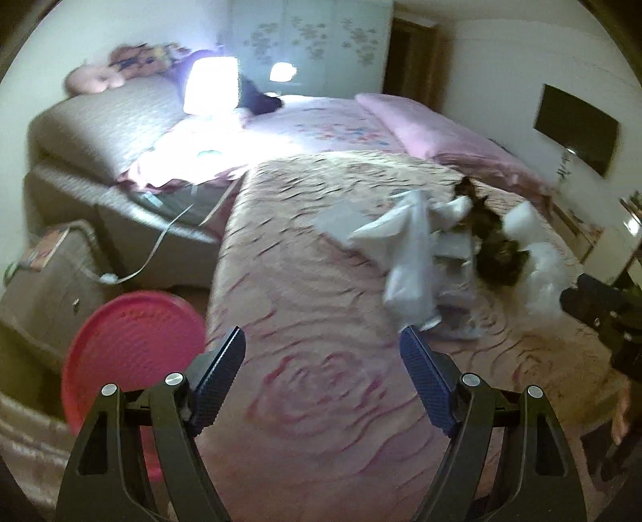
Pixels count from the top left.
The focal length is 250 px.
### Let me know the depth of the spot at (225, 115).
A) 97.6 centimetres
B) 152.7 centimetres
C) 62.4 centimetres
A

### Looking at this photo, is the spot at (493, 178) or the spot at (403, 133) farther from where the picture was taken?
A) the spot at (493, 178)
B) the spot at (403, 133)
B

### Camera-to-spot at (391, 139) range?
A) 101.5 centimetres
B) 51.2 centimetres
A

### Which is closer: the spot at (217, 437), the spot at (350, 144)?
A) the spot at (350, 144)
B) the spot at (217, 437)
B

### How far does the spot at (503, 236) lie from the point of view of this shot?
A) 11.3 centimetres
B) 20.3 centimetres
B

### What is the distance between the spot at (225, 115) and the spot at (503, 236), measured point to point?
A) 246.0 centimetres
B) 123.3 centimetres
B

